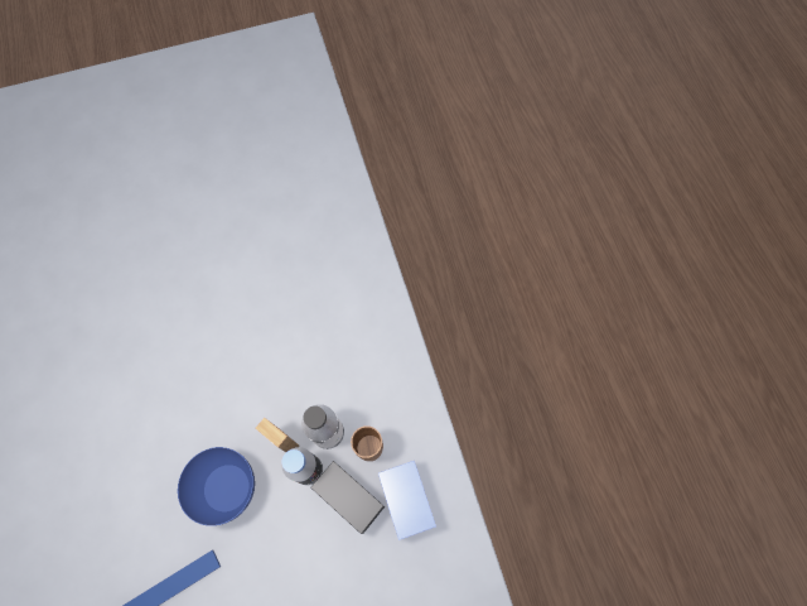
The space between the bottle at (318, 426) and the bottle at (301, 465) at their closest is 1.4 cm.
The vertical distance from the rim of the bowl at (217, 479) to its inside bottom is 5.5 cm.
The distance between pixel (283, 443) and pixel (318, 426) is 7.5 cm.
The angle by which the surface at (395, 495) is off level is 0 deg.
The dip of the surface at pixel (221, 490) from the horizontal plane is 0 deg.
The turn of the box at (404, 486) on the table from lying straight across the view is 71 deg.
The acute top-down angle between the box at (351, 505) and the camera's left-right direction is 40 deg.
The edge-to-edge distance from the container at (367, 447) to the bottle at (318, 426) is 2.3 cm.
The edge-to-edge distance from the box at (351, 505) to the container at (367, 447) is 2.8 cm.
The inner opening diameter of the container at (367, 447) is 4.1 cm.
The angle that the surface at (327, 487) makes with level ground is 0 deg.
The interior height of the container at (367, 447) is 6.7 cm.
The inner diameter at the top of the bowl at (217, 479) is 10.6 cm.
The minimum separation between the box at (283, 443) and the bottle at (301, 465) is 1.1 cm.
